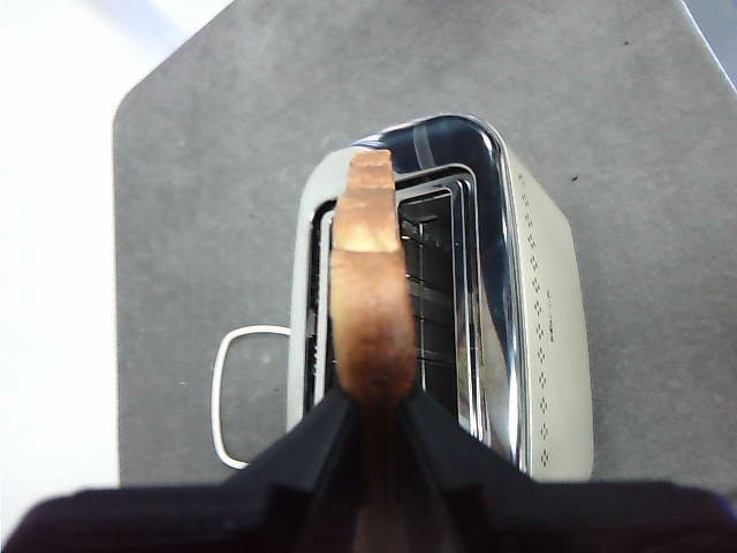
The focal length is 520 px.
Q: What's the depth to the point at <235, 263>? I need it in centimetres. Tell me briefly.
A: Somewhere near 66.3cm.
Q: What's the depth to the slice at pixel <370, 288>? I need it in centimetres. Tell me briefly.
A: Somewhere near 10.6cm.
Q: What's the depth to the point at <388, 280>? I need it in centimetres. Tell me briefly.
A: Somewhere near 10.7cm.
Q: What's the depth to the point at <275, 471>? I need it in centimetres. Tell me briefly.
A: Somewhere near 8.3cm.
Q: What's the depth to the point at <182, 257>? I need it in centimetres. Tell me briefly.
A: Somewhere near 72.3cm.
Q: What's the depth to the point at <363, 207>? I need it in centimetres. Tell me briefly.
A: Somewhere near 12.7cm.
